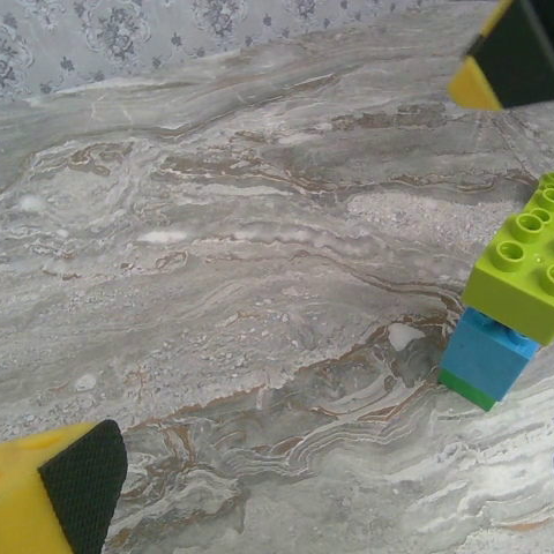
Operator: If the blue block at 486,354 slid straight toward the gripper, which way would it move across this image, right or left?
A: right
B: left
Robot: B
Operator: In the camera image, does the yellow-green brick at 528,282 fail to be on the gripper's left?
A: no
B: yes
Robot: B
